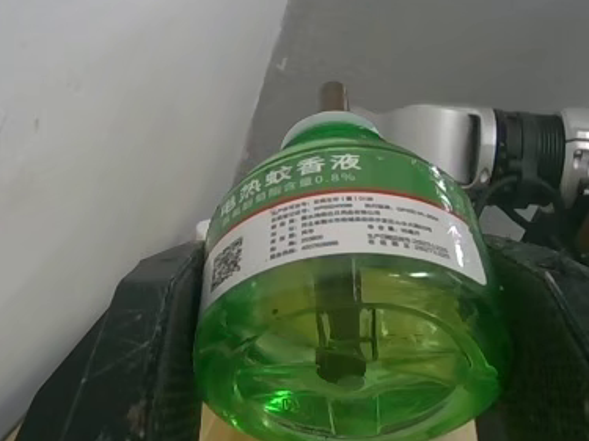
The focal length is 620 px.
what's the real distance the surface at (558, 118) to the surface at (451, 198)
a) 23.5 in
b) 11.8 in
b)
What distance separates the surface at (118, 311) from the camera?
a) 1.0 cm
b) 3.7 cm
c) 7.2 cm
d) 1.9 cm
c)
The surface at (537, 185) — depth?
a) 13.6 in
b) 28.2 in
a)
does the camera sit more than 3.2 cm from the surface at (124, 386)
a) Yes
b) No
a)
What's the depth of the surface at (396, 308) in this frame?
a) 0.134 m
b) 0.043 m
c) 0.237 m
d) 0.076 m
d)
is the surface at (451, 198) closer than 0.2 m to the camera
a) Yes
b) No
a)
